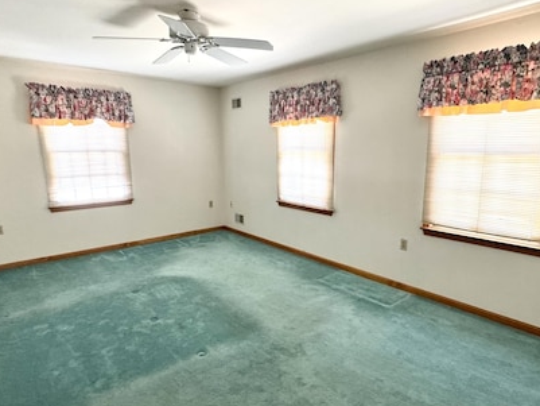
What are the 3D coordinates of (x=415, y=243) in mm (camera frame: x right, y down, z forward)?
(1467, 407, 3332)

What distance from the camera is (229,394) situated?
2056 mm

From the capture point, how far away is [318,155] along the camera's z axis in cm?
424

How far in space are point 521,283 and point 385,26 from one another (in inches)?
94.1

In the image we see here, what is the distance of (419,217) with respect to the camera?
3.28 m

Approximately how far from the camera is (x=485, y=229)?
112 inches

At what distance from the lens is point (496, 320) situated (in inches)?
111

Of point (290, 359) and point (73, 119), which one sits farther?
point (73, 119)

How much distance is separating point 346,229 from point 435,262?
3.58 ft

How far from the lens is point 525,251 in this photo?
259 cm

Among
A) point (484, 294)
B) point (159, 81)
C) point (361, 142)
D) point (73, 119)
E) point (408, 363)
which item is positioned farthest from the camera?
point (159, 81)

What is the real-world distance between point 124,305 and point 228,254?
5.71ft

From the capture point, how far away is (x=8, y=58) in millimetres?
4047

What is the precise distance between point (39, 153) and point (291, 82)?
3.27 meters

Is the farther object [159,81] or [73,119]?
[159,81]

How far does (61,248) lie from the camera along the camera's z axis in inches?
182

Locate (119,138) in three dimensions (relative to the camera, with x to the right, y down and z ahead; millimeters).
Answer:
(-2107, -906, 4920)

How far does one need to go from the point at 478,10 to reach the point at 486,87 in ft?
1.83

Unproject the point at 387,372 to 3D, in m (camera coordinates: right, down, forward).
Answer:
(0.79, 1.13, 2.21)

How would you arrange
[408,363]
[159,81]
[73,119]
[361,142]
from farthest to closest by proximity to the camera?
1. [159,81]
2. [73,119]
3. [361,142]
4. [408,363]

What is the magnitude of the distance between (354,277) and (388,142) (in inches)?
61.0

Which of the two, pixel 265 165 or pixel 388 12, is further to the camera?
pixel 265 165

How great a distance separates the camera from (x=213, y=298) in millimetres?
3353
